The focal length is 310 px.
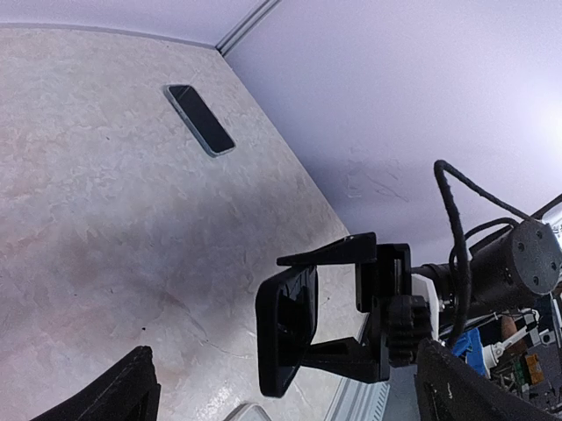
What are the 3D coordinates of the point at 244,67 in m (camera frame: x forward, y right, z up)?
(0.796, -0.104, 0.400)

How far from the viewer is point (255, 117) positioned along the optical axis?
0.679m

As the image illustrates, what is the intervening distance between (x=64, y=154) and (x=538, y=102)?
881mm

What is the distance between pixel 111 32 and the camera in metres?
0.450

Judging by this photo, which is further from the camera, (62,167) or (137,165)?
(137,165)

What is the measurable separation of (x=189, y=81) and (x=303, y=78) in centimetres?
31.6

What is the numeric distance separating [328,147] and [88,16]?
62.1cm

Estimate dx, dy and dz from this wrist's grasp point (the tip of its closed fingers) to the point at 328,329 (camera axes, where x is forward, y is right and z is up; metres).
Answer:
(0.380, 0.074, -0.141)

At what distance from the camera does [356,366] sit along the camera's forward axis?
21.4 centimetres

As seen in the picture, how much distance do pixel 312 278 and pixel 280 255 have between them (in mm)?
235

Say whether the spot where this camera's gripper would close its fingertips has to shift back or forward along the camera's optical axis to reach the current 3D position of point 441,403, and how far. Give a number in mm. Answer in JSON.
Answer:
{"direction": "back", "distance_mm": 18}

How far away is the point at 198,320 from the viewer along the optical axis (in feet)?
1.020

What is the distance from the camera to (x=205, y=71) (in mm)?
614

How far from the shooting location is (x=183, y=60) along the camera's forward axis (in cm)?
57.2

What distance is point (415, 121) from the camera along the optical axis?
0.660 metres

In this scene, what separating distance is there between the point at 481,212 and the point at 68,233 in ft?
2.611

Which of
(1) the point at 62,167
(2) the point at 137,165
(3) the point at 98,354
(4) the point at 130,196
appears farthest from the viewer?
(2) the point at 137,165

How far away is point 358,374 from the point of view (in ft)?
0.695

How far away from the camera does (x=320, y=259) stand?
23.0 centimetres

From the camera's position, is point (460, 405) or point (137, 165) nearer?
point (460, 405)

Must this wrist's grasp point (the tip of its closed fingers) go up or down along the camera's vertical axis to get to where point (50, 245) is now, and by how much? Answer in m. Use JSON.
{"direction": "up", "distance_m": 0.020}

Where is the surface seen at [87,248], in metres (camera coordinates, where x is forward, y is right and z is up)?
(0.255, -0.186, -0.036)

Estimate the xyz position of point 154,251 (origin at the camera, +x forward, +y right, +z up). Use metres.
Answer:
(0.316, -0.138, -0.044)

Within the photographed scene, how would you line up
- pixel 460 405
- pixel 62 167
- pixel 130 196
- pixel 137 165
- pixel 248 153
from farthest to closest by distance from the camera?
pixel 248 153, pixel 137 165, pixel 130 196, pixel 62 167, pixel 460 405

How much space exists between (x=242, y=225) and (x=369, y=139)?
42.8 cm

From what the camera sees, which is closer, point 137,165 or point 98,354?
point 98,354

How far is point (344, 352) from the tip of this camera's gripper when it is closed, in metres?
0.164
